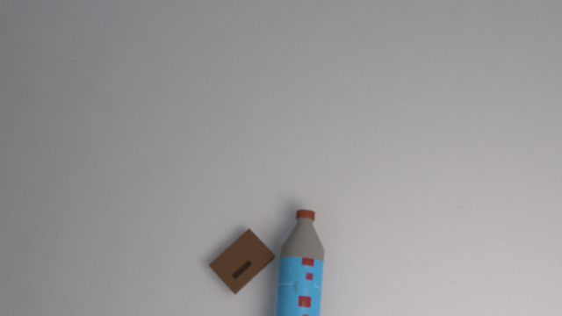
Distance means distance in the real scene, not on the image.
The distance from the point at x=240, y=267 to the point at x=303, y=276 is 11.4cm.
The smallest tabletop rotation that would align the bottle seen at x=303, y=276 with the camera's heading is 10 degrees.
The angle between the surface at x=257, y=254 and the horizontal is 0 degrees.
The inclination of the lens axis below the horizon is 71 degrees.
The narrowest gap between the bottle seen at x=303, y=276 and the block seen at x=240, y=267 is 1.1cm.
